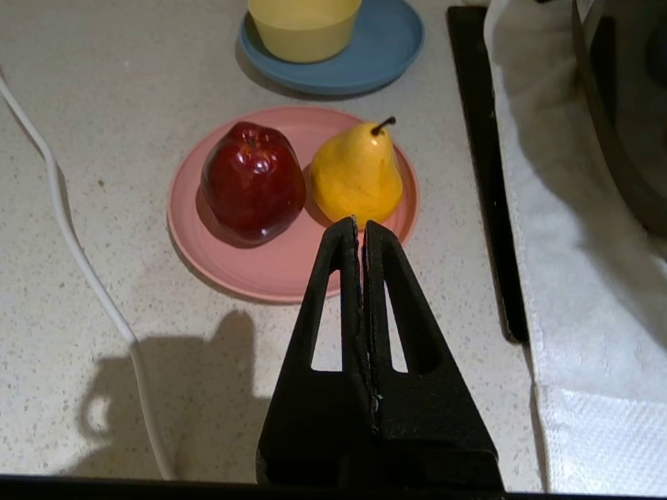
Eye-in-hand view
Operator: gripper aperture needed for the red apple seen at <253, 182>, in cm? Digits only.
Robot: 7.6
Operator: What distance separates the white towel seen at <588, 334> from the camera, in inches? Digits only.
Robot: 12.3
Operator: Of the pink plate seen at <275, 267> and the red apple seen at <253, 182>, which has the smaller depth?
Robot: red apple
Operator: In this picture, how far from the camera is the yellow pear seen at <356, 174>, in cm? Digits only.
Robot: 31.3
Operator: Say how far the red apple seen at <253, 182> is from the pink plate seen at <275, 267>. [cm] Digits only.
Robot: 7.6
